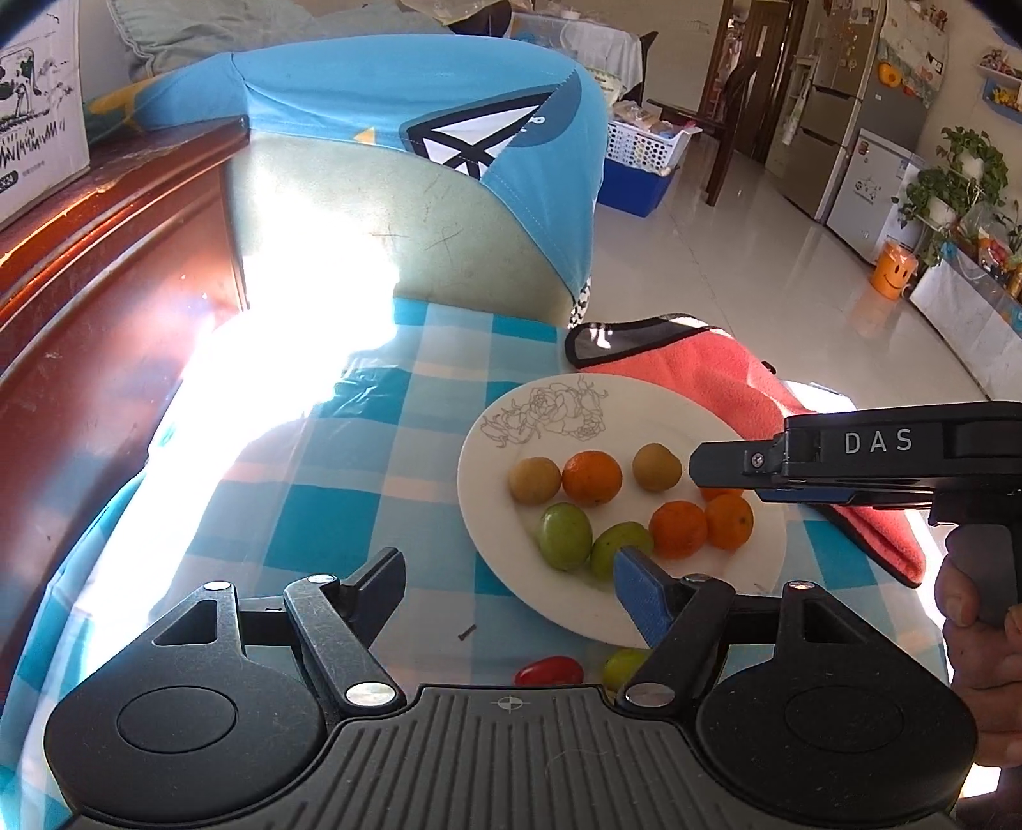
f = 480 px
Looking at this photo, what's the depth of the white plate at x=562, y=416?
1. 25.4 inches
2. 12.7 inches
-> 2
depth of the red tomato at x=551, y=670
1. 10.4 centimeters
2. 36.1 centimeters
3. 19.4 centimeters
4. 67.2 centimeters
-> 3
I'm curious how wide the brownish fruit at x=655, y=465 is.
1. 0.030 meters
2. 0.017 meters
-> 1
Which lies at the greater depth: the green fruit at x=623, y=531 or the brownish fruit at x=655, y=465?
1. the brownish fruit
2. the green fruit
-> 1
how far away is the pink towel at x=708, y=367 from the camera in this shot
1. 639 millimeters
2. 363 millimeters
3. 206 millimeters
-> 2
